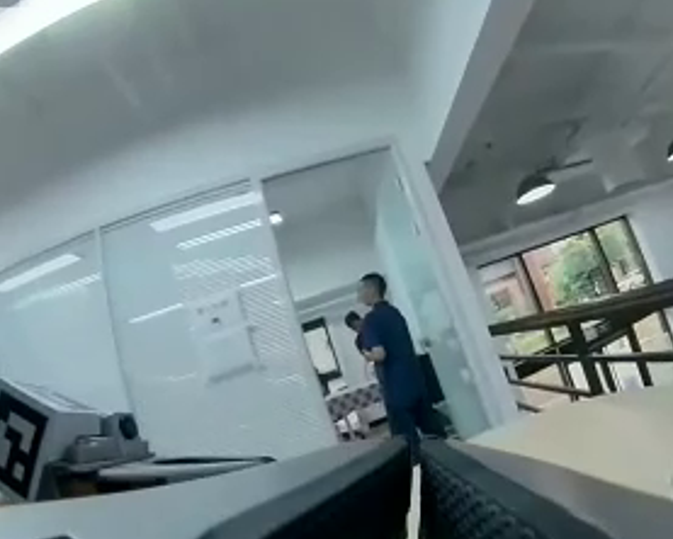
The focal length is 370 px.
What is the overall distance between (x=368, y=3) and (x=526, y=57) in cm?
174.9

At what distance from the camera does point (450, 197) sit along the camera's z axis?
4.78 meters

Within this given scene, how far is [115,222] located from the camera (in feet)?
7.32

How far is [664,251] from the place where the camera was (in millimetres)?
4860

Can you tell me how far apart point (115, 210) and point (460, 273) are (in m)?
2.20

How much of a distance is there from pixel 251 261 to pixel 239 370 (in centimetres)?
61.7

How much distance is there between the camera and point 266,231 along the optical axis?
2.19m

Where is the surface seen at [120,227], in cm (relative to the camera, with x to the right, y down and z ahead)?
(-137.0, -25.2, 223.9)

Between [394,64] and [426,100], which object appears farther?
[394,64]

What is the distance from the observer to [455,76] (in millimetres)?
1532

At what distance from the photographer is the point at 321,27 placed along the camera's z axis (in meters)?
2.44

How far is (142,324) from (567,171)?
4.67m

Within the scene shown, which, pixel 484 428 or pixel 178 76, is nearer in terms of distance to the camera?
pixel 484 428

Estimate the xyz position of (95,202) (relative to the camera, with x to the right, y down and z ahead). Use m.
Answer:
(-1.596, -0.415, 2.287)

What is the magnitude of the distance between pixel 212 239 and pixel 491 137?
374.8cm

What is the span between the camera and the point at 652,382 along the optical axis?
16.069ft

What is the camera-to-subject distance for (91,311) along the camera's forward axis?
7.017 ft

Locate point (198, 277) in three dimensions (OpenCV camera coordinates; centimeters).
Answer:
(-81.0, 5.2, 215.7)

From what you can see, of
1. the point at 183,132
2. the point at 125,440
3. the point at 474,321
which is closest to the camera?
the point at 125,440

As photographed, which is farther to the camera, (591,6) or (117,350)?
(591,6)

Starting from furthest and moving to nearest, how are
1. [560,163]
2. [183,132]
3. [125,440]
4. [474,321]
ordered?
[560,163] > [183,132] > [474,321] > [125,440]

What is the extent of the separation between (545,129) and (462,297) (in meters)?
3.88

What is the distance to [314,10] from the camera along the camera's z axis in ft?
7.76
